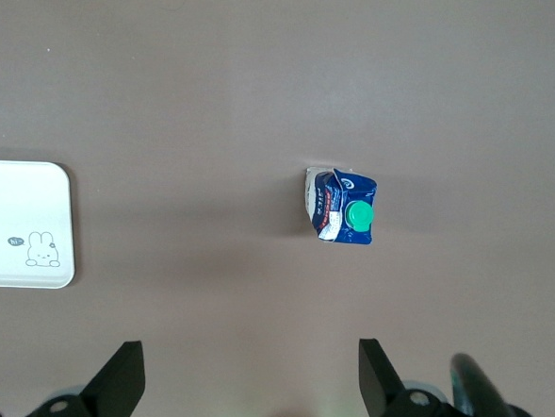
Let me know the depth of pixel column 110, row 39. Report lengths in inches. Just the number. 22.6
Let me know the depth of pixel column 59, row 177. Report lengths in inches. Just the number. 23.7
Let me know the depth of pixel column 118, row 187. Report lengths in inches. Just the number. 24.2
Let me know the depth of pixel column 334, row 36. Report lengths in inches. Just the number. 22.6
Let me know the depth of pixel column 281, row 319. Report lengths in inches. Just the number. 25.8
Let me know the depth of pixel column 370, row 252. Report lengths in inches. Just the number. 25.0
